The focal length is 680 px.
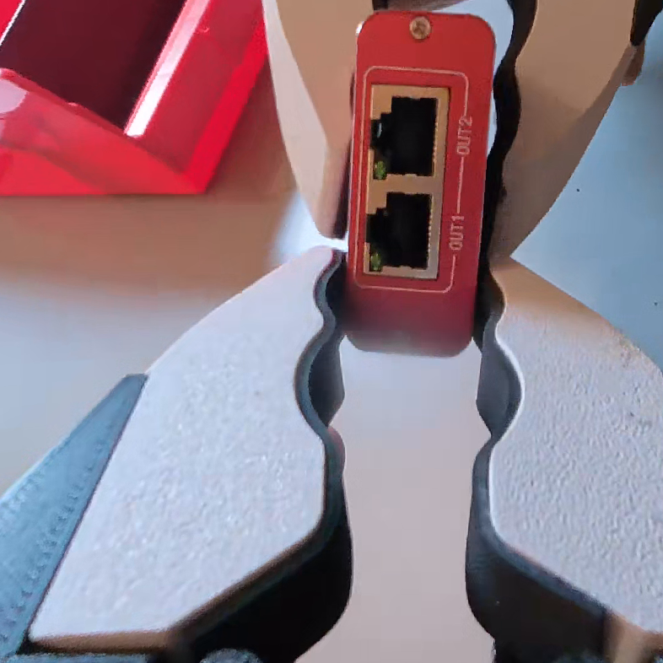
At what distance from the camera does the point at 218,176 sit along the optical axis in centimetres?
34.5

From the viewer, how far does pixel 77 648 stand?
66 mm

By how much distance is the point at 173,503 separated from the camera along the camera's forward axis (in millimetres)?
79

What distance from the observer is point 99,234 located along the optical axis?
0.387 meters

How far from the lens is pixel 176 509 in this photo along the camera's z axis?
0.078 metres

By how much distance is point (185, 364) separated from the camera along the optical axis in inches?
3.91

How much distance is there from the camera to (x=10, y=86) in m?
0.271

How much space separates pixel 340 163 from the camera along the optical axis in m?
0.139
